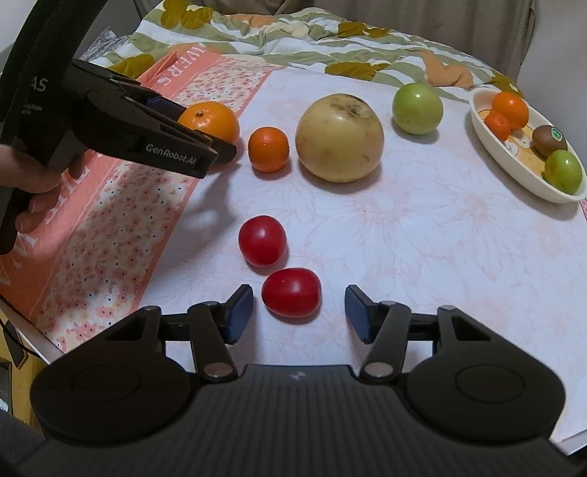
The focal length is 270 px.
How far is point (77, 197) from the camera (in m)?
0.218
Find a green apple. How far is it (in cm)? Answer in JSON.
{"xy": [416, 108], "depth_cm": 22.9}
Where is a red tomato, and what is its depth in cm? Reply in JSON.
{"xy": [290, 292], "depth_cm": 14.9}
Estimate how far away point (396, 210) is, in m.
0.206
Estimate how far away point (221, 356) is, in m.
0.064
